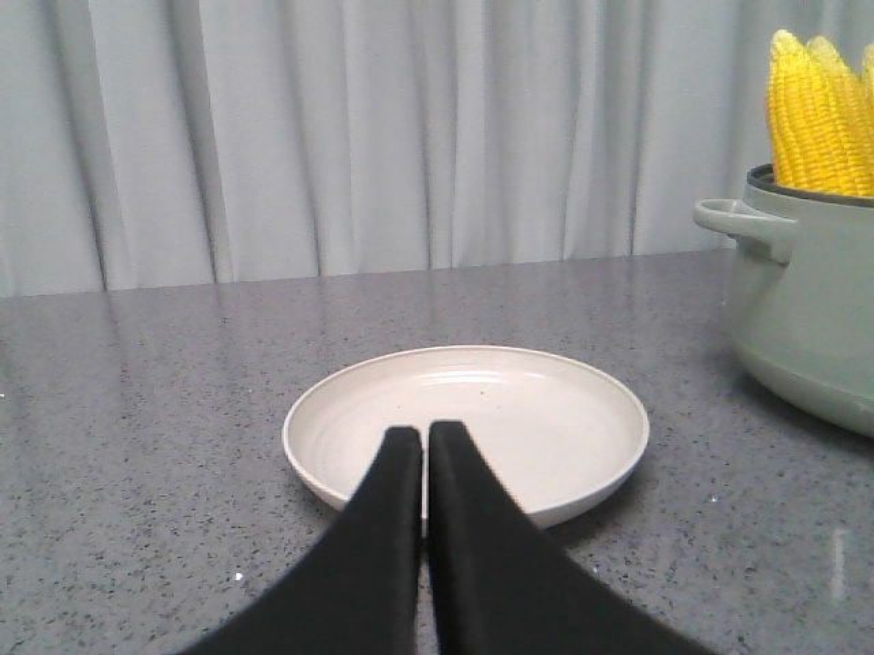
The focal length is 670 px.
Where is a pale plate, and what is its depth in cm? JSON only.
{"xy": [560, 429], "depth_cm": 39.5}
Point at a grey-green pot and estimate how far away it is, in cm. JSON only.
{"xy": [802, 273], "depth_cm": 36.6}
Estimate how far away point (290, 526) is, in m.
0.334
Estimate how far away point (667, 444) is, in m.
0.388
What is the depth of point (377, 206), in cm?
77.2
